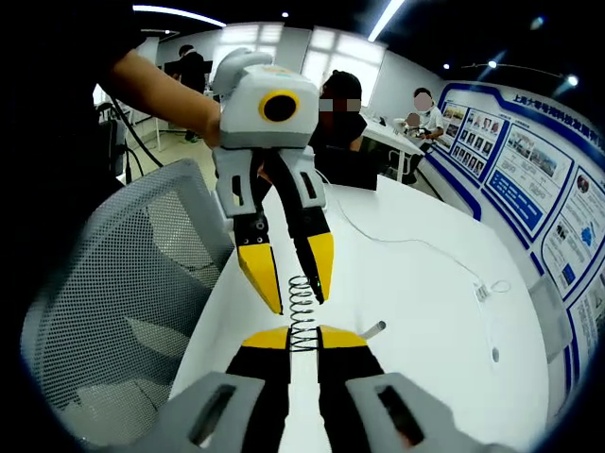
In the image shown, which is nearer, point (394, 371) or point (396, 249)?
point (394, 371)

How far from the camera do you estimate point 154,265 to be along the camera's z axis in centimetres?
20.1

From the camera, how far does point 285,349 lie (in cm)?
7.6

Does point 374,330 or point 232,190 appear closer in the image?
point 232,190

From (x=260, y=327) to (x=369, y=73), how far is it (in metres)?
4.719

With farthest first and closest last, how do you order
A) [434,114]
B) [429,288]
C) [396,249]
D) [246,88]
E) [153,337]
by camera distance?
1. [434,114]
2. [396,249]
3. [429,288]
4. [153,337]
5. [246,88]

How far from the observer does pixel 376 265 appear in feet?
1.180

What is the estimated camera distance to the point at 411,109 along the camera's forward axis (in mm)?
3301

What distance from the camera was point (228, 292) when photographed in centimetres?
25.6

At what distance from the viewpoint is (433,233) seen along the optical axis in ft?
1.663

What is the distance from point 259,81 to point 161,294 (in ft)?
0.884

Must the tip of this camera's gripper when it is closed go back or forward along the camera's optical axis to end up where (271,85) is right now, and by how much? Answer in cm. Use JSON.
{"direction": "back", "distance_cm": 2.7}

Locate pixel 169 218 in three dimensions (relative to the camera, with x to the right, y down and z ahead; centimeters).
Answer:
(-17.8, -2.1, 21.7)

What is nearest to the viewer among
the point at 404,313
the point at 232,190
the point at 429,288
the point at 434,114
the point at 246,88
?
the point at 246,88

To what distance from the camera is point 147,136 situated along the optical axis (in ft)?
7.958

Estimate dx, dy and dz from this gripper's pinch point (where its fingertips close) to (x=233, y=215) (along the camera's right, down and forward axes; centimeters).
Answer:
(-5.4, -7.5, 0.7)

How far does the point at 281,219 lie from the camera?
396mm

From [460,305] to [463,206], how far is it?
2906 millimetres

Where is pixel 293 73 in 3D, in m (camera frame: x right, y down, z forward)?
(-0.009, -0.117, 0.109)

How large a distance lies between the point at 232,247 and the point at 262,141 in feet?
0.731

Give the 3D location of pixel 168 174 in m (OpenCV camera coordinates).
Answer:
(-0.172, -0.076, 0.200)

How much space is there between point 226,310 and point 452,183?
11.982ft

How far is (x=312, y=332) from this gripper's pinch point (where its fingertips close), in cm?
13.4

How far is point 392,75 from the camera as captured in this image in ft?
9.591

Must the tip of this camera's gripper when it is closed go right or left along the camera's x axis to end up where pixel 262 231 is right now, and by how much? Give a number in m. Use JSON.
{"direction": "left", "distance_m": 0.034}

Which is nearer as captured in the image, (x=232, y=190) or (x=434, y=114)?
(x=232, y=190)

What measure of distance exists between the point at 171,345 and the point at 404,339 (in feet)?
1.179
